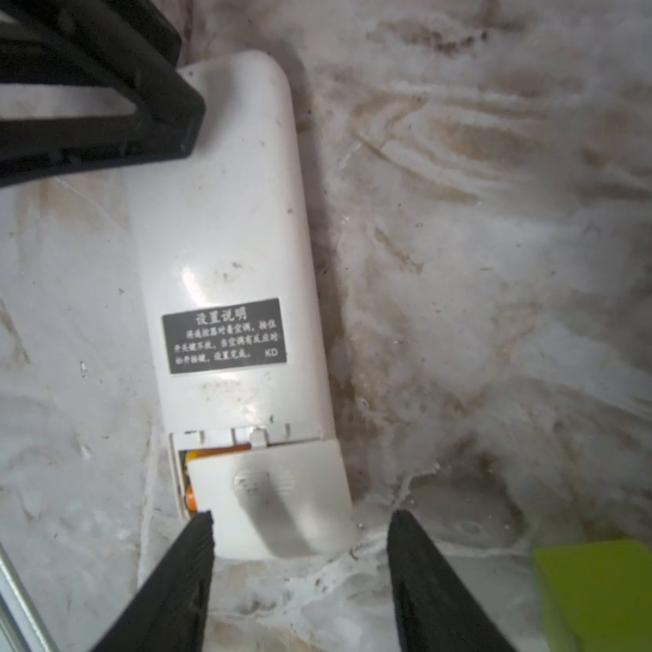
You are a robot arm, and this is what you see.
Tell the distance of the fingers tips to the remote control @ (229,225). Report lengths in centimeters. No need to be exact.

8cm

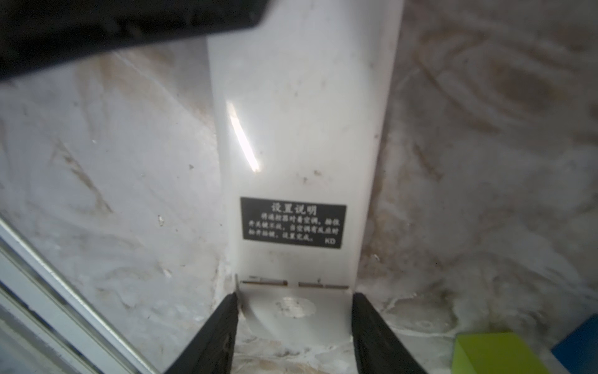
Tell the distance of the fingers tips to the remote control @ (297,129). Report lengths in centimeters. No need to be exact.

7cm

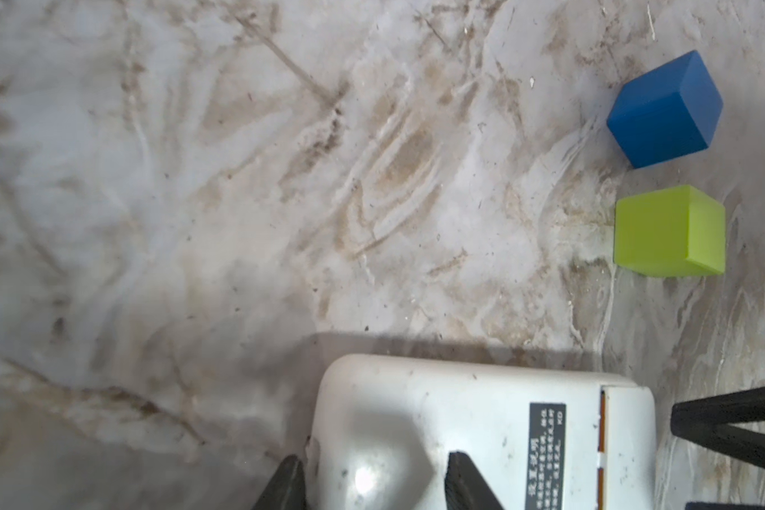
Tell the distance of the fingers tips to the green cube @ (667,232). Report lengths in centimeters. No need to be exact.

15cm

